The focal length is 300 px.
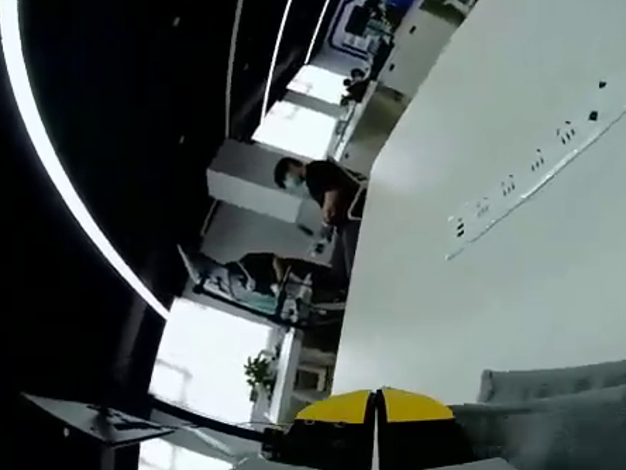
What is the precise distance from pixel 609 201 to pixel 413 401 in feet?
0.600

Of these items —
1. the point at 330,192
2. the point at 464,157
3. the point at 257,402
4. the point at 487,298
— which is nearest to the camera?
the point at 487,298

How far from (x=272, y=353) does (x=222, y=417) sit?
1.573 meters

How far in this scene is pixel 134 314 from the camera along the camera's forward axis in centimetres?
342.9

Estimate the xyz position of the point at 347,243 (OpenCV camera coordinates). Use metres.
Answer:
(0.236, 0.057, 2.024)

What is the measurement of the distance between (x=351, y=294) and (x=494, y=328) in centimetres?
54.7

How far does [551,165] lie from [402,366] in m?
0.300

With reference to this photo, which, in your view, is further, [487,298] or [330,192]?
[330,192]

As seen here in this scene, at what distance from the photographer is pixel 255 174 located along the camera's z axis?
4199mm

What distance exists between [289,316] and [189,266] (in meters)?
0.757

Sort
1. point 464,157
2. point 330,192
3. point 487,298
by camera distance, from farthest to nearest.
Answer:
point 330,192 → point 464,157 → point 487,298

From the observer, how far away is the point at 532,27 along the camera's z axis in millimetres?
243

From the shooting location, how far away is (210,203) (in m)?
4.801

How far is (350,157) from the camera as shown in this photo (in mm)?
3042

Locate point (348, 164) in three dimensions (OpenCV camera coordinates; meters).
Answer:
(0.367, -0.753, 3.093)

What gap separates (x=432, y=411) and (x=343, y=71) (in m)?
6.849

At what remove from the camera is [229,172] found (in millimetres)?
4149

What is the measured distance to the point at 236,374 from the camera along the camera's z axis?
12.589ft

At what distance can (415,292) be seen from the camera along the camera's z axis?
39.2 cm

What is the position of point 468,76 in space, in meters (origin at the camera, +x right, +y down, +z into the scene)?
(0.259, -0.289, 0.420)

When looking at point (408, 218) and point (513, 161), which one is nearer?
point (513, 161)

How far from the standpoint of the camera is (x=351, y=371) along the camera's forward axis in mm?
546

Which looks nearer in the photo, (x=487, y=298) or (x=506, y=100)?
(x=487, y=298)
